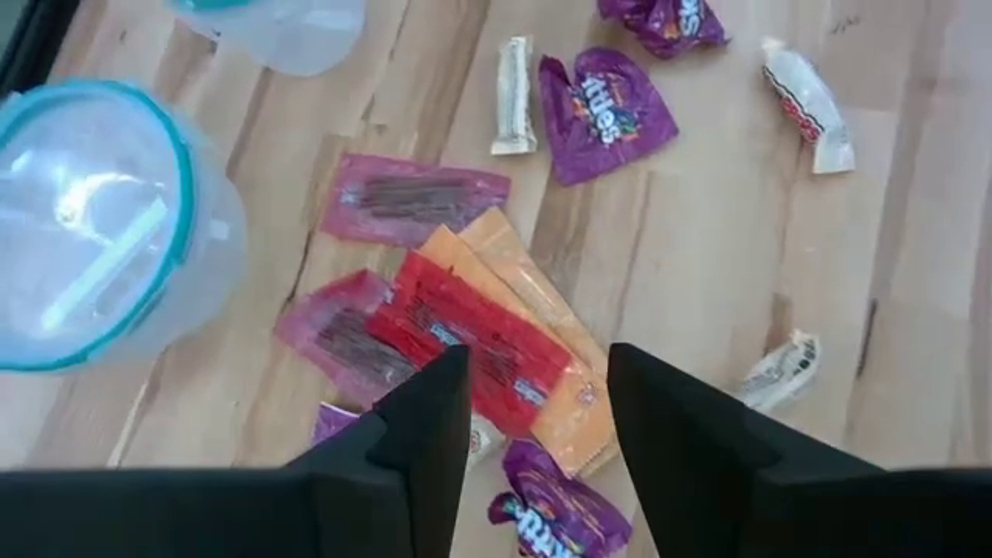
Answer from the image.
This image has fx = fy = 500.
If the robot picked up the red packet seen at (x=439, y=315), it would carry it to the purple candy packet seen at (x=673, y=25) by moving it to the right in the frame.
On the horizontal axis of the image, the orange packet seen at (x=574, y=427) is positioned relative to the gripper on the right.
Looking at the image, the purple candy packet seen at (x=673, y=25) is positioned relative to the red packet seen at (x=439, y=315) in this vertical direction: up.
Gripper direction (vertical, image) to get closer to the orange packet seen at (x=574, y=427): down.
